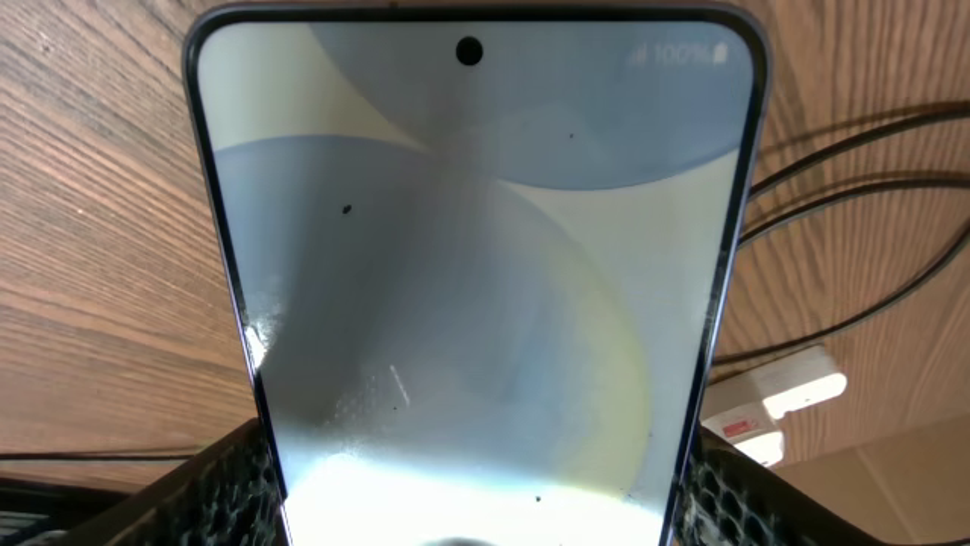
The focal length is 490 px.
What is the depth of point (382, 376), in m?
0.08
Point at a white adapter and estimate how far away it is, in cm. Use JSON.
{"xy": [796, 381], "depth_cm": 35.1}
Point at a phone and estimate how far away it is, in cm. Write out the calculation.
Pixel: (476, 161)
Edge pixels: (228, 276), (728, 276)
Apparent size = 728 - 228 = 500 px
Actual size ≈ 7.6 cm
Distance from the camera = focal length · actual size / apparent size = 490 · 7.6 / 500 = 7.4 cm
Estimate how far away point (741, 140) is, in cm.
6.5
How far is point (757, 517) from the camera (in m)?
0.07
